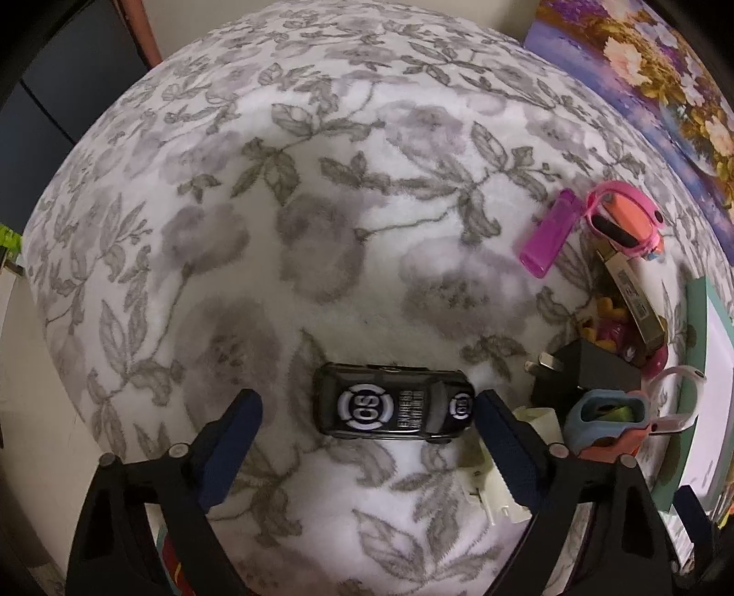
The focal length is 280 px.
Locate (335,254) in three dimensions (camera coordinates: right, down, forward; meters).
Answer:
(-0.016, -0.031, 0.141)

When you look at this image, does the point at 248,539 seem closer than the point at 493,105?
Yes

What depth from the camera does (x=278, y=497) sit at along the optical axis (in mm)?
114

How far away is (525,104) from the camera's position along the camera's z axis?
16.2cm

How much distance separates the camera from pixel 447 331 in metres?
0.133

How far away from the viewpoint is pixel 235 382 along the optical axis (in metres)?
0.126

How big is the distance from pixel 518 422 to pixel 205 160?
23.7 cm

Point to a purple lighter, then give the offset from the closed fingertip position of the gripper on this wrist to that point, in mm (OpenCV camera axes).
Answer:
(548, 234), offset (109, -82, 6)

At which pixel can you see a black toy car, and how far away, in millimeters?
(393,404), 104 millimeters

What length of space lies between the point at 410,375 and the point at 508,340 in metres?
0.062

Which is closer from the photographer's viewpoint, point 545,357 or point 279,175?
point 545,357

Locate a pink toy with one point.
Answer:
[626, 223]

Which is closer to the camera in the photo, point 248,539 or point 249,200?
point 248,539

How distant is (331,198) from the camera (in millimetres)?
148

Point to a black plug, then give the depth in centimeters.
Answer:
(583, 374), 9.1 centimeters

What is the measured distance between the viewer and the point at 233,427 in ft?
0.275

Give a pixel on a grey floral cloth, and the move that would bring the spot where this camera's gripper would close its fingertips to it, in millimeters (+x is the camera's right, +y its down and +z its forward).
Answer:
[321, 206], offset (-24, -95, 16)

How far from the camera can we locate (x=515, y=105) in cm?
16.1

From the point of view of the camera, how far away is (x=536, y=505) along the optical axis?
2.14 inches

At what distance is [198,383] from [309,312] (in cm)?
7.1

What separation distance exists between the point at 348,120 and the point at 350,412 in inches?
7.23

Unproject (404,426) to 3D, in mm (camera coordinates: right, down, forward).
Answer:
(15, 44, 104)
